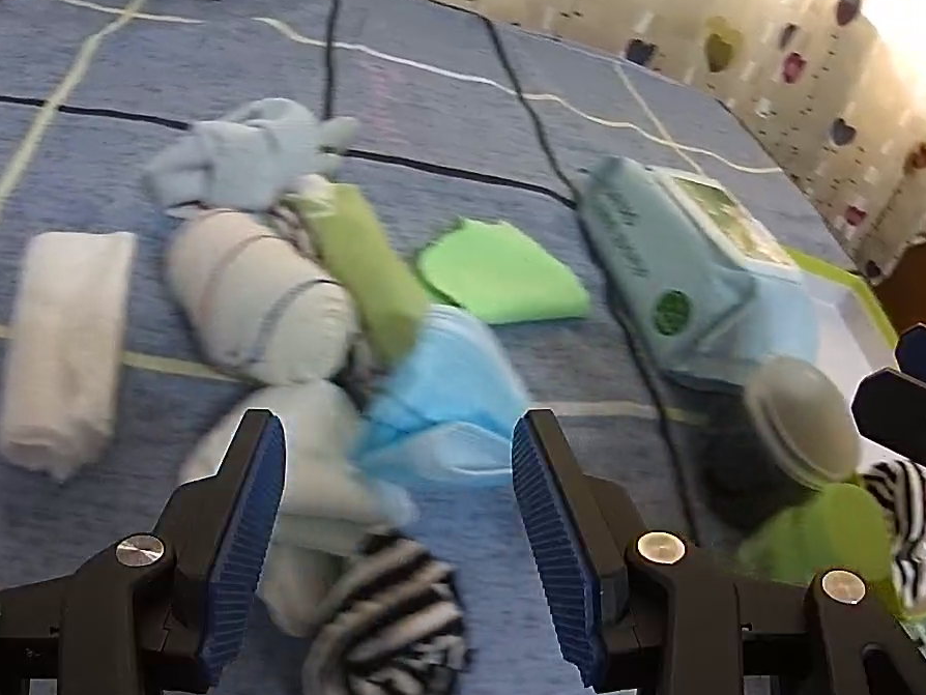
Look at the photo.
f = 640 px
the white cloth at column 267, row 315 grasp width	4.9 centimetres
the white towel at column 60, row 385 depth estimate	18.4 centimetres
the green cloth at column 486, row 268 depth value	30.5 centimetres
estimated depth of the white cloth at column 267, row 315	20.3 centimetres
